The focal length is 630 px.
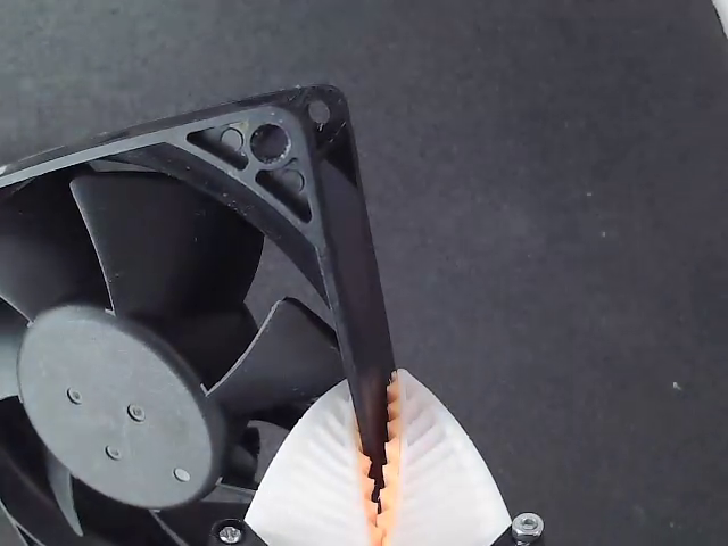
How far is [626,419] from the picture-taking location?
10.69 inches

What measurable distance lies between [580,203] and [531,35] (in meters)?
0.08

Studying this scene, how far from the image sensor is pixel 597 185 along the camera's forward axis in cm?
26.3

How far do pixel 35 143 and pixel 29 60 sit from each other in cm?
6.0

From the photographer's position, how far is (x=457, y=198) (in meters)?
0.28

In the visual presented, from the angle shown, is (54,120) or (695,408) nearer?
(695,408)

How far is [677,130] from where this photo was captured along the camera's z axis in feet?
0.82

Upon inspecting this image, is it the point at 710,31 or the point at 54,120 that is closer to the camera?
the point at 710,31

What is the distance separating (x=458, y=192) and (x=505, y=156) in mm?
27

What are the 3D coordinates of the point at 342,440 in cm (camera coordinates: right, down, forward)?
(-0.6, 3.2, 12.6)

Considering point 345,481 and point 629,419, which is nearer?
point 345,481

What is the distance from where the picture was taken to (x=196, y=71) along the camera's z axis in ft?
0.97

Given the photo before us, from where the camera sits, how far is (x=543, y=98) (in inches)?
10.34

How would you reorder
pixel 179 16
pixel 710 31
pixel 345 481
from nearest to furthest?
1. pixel 345 481
2. pixel 710 31
3. pixel 179 16

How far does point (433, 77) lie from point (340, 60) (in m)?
0.04

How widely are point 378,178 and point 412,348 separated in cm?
8.0

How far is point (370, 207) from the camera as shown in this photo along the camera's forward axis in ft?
0.94

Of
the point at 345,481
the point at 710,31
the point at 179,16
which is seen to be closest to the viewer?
the point at 345,481

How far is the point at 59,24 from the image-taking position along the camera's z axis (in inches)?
12.26

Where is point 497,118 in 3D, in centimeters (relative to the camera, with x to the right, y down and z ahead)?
(5.6, -7.5, 26.9)

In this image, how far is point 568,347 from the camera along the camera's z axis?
275 mm

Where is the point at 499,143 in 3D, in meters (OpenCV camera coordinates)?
(0.057, -0.064, 0.270)

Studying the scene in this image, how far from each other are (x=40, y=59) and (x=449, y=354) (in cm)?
30.4
